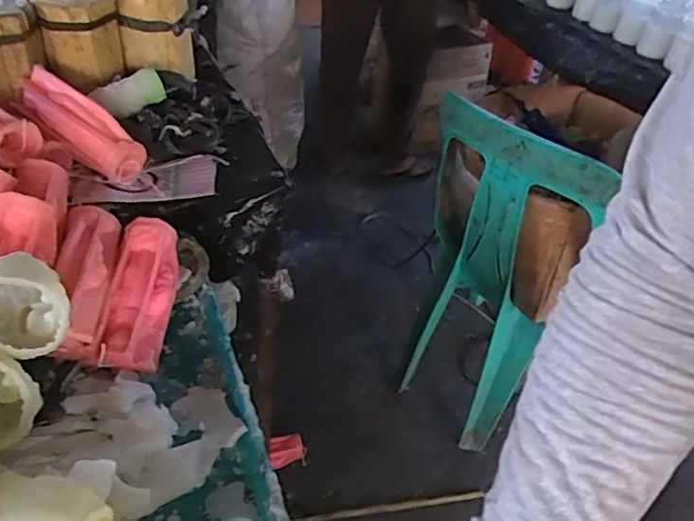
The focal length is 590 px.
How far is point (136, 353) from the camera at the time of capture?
498 mm

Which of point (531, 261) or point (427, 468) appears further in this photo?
point (427, 468)

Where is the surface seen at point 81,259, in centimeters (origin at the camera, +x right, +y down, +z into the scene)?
(-24.0, -0.1, 52.5)

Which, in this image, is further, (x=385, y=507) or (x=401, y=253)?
(x=401, y=253)

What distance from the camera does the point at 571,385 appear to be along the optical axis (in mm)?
328

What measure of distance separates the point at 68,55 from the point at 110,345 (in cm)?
37.6

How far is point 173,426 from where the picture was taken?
455mm

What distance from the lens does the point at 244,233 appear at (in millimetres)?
663

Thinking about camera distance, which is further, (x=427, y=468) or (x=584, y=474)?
(x=427, y=468)

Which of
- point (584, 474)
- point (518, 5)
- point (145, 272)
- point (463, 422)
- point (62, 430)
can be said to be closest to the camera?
point (584, 474)

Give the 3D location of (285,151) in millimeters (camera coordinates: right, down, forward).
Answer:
(-206, -363, 1969)

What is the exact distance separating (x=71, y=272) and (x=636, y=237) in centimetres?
43.7

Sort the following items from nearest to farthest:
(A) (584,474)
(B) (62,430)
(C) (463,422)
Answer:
1. (A) (584,474)
2. (B) (62,430)
3. (C) (463,422)

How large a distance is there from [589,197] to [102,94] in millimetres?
663

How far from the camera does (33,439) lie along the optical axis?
0.435 metres

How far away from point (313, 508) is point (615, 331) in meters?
0.947

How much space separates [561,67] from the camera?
133.9 cm

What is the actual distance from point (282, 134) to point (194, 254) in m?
1.399

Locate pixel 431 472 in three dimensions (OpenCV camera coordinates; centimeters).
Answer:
(17.3, 43.7, 123.4)

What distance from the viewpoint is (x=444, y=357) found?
144.6 cm

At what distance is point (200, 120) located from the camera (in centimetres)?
69.0

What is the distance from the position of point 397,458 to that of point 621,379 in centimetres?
99.3

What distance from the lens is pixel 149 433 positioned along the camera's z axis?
0.441 metres
